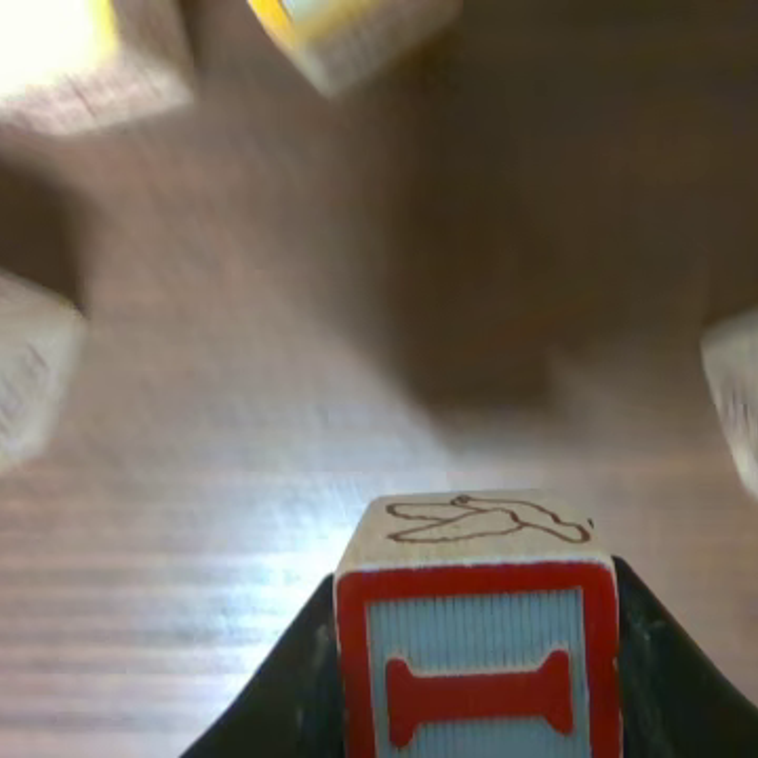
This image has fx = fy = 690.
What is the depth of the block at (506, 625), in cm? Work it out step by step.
Actual size ≈ 2.8 cm
Edge pixels: (338, 629), (616, 623)
Size in the image = sqrt((616 - 338)^2 + (629 - 623)^2) = 278 px
Distance = focal length * actual size / size in the image = 690 * 2.8 / 278 = 6.9 cm
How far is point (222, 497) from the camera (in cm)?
13.5
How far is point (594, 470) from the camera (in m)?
0.133
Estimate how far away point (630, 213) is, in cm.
12.5
